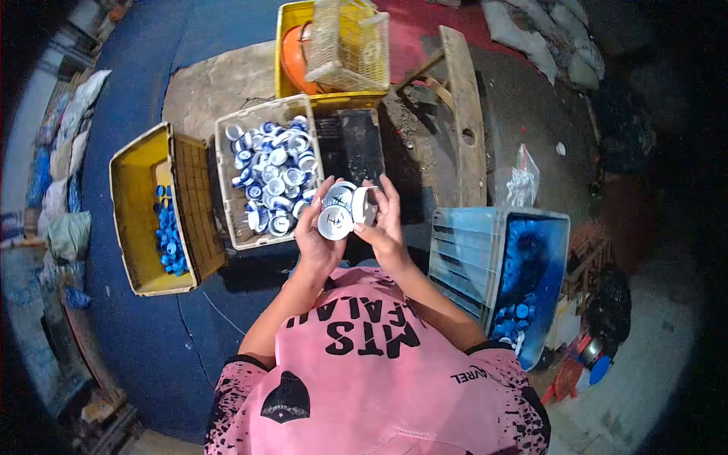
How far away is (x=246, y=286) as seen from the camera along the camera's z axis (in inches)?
55.79

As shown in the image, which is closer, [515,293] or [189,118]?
[515,293]

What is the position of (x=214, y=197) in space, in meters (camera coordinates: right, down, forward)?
(-0.616, -0.135, 0.871)

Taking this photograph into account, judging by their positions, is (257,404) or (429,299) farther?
(429,299)

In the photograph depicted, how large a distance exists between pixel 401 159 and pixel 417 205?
1.050 feet

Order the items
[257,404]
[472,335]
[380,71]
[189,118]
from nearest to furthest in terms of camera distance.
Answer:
[257,404] < [472,335] < [380,71] < [189,118]

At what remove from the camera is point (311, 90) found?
77.6 cm

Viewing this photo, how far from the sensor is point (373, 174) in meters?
0.88

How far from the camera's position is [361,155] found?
87.5cm

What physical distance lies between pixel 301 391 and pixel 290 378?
2.2 cm

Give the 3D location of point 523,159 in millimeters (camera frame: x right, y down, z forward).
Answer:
(1355, -559, 1465)

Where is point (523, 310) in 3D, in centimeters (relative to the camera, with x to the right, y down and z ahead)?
(64.7, 31.7, 69.0)

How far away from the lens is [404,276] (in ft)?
1.16

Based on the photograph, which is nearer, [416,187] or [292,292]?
[292,292]

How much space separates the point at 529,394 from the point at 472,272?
0.43 m

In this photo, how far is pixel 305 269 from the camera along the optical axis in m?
0.38

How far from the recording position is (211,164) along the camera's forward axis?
0.86m

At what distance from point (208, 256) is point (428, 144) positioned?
1420 mm

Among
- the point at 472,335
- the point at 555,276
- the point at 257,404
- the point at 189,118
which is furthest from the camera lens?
the point at 189,118

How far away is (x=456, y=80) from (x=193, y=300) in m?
2.10

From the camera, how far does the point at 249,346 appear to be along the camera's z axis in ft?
1.14

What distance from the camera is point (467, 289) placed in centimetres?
61.7

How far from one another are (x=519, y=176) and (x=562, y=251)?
1115 mm
